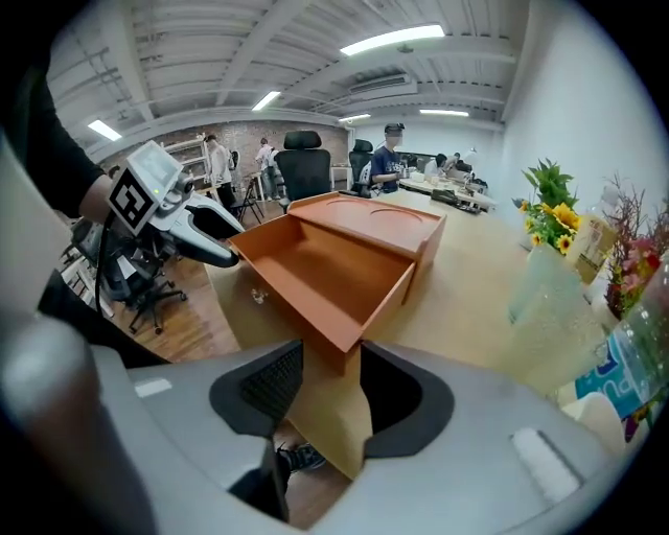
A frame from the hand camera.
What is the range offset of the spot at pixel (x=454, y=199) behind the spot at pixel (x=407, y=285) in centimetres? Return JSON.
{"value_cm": 45.2}
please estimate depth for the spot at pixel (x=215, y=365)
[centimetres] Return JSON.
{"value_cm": 5.8}
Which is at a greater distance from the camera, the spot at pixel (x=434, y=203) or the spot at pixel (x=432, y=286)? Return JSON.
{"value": "spot at pixel (x=434, y=203)"}
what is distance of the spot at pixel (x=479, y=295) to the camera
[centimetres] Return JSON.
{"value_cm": 18.8}
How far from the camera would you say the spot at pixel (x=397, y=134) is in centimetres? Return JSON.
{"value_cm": 144.1}
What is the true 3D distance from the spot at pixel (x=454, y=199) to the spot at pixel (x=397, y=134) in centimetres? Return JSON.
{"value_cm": 145.3}
